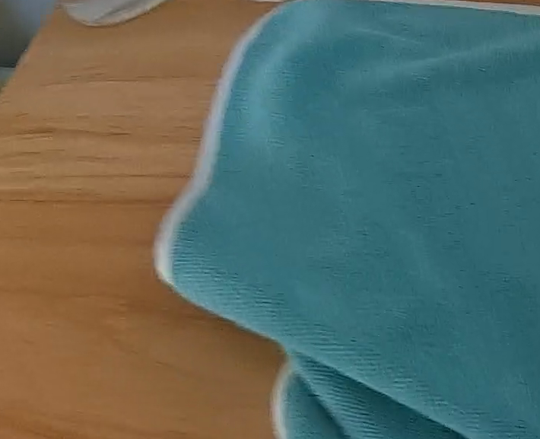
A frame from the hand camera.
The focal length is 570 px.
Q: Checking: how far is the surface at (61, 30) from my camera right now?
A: 0.307 m
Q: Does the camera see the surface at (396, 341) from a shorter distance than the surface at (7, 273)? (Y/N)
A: Y
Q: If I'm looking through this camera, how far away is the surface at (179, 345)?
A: 0.196 m
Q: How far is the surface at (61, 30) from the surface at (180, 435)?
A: 0.242 m
